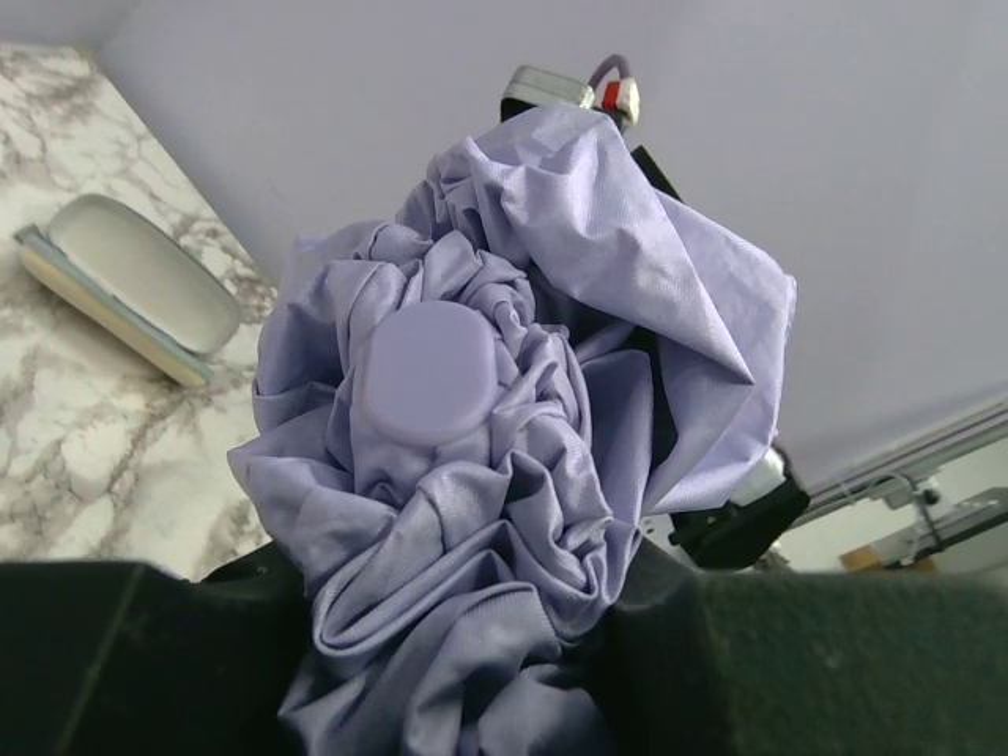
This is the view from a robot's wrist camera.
Q1. quick check: the round lilac cap or the pale oblong case closer to cam?
A1. the round lilac cap

Q2. The round lilac cap — how wide is it in reality? No need to be exact. Write numbers in words.
A2. eighteen millimetres

